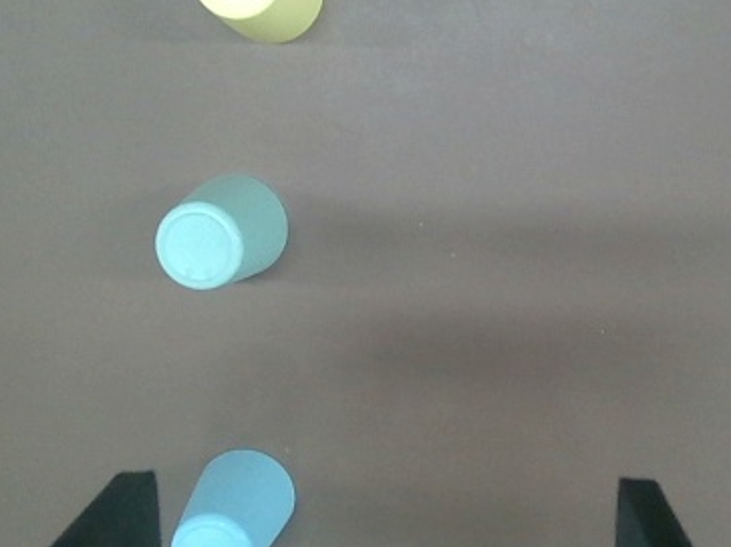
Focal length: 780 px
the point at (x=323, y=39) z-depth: 0.543m.
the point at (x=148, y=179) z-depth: 0.583m.
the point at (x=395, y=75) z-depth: 0.542m.
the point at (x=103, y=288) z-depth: 0.606m.
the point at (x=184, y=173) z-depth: 0.579m.
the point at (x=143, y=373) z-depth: 0.617m.
